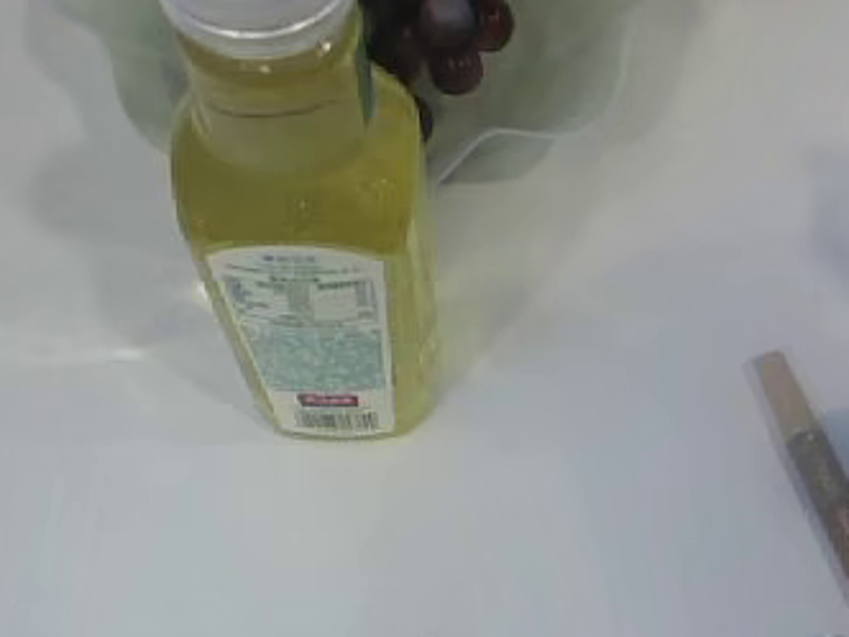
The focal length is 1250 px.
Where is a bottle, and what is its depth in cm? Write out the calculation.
Pixel: (297, 149)
Endpoints: (172, 156), (419, 132)
Size in the image = sqrt((419 - 172)^2 + (156 - 132)^2) = 248 px
Real size: about 6.0 cm
Depth = focal length * real size / size in the image = 1250 * 6.0 / 248 = 30.2 cm
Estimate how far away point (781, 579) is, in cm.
41.6
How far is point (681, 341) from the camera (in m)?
0.450
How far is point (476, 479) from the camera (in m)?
0.422
